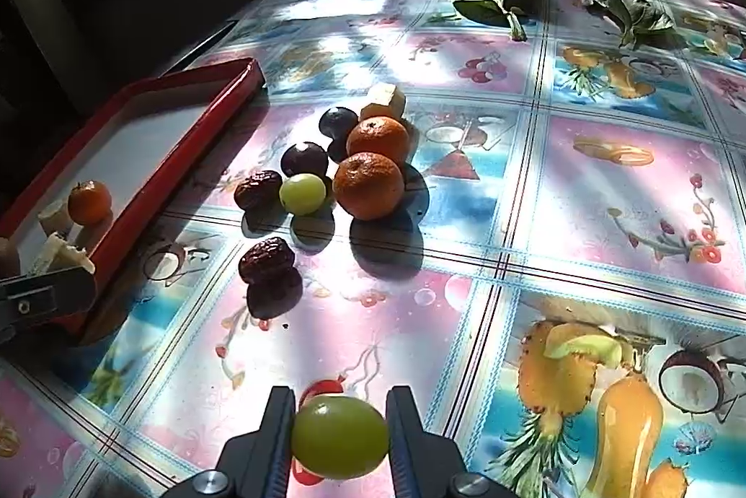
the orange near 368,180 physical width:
0.036 m
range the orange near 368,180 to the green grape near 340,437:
0.144 m
